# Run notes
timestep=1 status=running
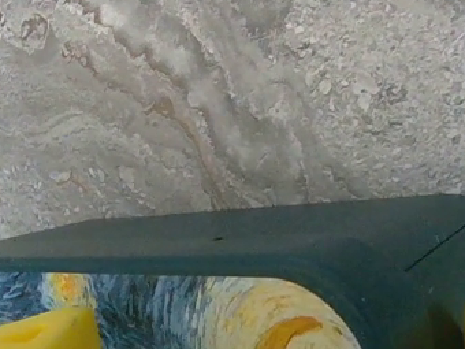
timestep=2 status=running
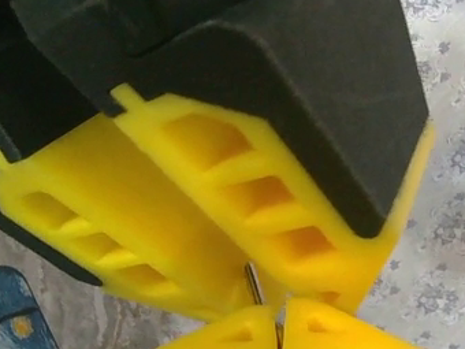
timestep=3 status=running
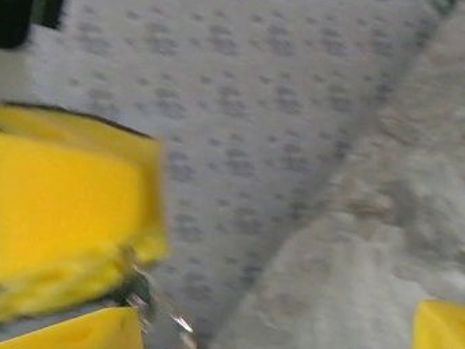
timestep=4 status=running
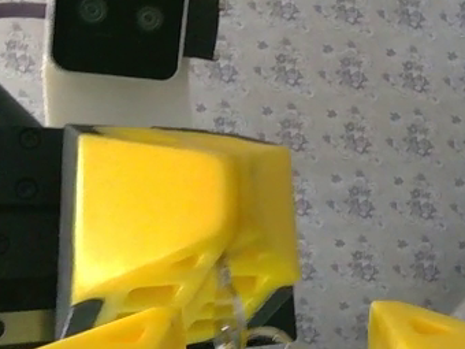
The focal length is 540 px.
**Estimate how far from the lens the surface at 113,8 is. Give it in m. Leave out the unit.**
0.167

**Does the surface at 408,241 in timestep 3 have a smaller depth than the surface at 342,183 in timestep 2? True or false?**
false

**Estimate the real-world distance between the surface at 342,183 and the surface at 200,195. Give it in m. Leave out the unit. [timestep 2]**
0.020

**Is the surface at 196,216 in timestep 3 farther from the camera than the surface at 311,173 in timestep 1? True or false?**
true

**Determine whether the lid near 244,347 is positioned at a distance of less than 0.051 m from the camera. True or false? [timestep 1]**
false

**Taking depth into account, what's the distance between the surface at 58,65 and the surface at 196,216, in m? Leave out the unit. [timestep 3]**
0.273

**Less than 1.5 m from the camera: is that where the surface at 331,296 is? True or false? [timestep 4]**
true

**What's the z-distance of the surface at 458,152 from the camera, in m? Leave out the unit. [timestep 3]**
0.551

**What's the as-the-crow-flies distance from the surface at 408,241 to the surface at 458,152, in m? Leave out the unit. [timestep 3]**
0.112

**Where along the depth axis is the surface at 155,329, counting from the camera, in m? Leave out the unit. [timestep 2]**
0.512

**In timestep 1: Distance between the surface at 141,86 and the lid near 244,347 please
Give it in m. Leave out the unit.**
0.135

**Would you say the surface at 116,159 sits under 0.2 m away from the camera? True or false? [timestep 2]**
true

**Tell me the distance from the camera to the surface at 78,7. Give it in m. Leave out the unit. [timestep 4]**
0.163

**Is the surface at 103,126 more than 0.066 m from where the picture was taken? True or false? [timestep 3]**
true

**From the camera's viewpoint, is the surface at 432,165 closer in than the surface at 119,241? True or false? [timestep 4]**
false

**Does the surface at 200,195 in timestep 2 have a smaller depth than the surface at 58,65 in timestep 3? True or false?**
true

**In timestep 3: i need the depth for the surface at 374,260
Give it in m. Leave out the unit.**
0.555

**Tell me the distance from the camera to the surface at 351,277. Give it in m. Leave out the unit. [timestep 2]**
0.083

